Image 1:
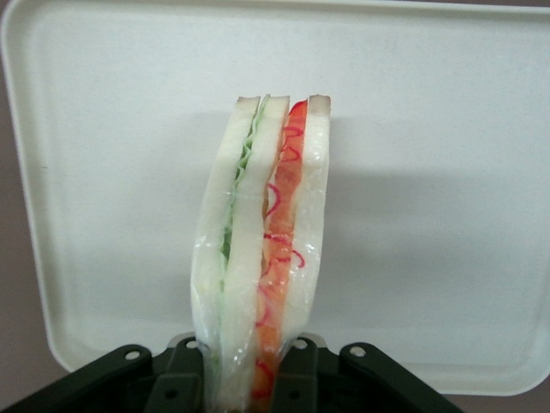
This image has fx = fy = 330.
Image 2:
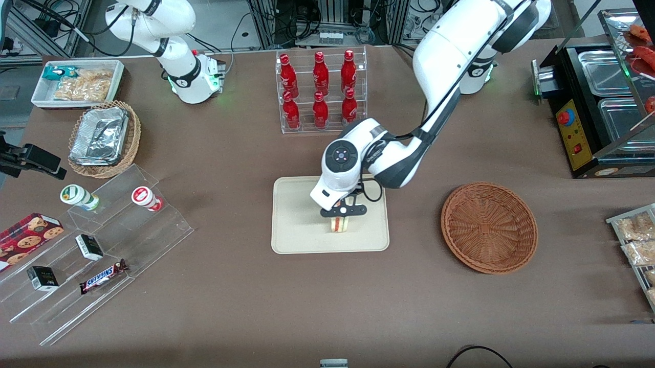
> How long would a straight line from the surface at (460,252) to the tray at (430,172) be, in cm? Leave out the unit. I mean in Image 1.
6.3
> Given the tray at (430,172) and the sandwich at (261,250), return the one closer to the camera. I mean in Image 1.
sandwich
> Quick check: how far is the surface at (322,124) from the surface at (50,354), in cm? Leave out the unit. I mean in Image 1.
27.8
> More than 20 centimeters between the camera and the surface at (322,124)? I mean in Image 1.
No.
